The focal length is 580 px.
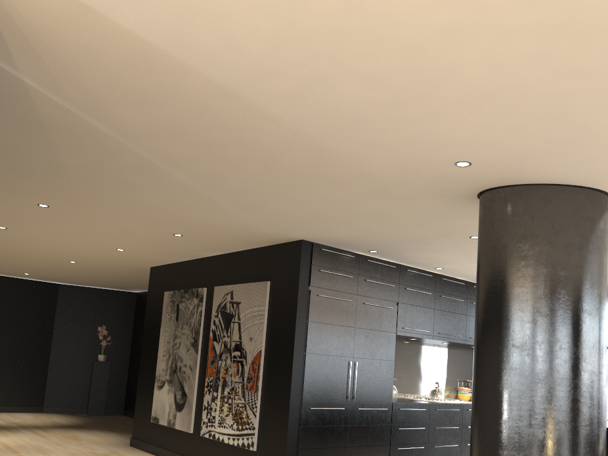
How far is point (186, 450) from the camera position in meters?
7.21

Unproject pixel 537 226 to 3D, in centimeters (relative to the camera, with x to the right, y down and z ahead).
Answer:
(157, -1, 390)

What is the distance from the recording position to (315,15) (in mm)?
2317

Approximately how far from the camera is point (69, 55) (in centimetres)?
277

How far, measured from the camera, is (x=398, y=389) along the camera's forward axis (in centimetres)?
788

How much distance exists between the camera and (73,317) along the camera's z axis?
1245 centimetres

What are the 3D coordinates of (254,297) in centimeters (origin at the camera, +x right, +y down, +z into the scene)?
(-57, 80, 666)

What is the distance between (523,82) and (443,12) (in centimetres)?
66

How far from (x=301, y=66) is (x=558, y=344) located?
244 centimetres

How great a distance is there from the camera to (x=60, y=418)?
1116 cm

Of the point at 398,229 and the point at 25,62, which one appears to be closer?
the point at 25,62

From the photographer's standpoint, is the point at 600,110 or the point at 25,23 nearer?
the point at 25,23

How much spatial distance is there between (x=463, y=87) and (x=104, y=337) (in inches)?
453

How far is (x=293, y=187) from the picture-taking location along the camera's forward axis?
447 centimetres

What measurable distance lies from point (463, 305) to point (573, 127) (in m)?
5.16

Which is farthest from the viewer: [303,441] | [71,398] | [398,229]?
[71,398]

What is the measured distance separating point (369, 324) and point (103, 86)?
4466 millimetres

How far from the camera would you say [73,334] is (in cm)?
1238

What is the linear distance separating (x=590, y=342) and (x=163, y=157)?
3.11 m

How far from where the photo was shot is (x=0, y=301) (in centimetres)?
1170

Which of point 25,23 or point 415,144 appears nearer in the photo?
point 25,23

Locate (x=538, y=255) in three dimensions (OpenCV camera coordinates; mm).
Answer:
(1561, 186, 3847)

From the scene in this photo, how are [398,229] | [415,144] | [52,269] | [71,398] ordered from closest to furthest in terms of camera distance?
[415,144] < [398,229] < [52,269] < [71,398]
